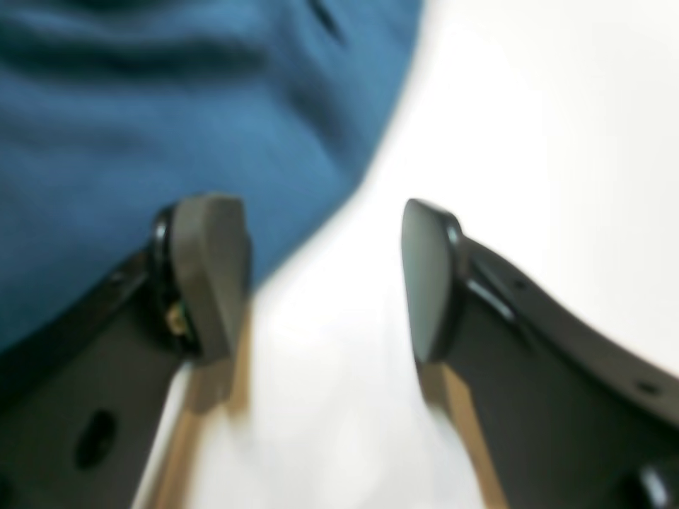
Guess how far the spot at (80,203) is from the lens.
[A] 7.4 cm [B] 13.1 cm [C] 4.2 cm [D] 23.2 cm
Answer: [B] 13.1 cm
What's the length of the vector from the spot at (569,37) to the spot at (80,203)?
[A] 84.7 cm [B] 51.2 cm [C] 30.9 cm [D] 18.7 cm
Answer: [D] 18.7 cm
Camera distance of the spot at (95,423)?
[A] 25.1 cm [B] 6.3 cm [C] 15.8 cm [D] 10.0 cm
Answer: [B] 6.3 cm
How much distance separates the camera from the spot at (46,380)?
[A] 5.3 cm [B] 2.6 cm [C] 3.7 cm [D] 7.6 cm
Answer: [A] 5.3 cm
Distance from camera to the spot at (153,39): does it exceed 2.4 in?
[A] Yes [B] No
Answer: [A] Yes
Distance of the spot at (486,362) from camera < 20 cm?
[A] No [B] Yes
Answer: [B] Yes
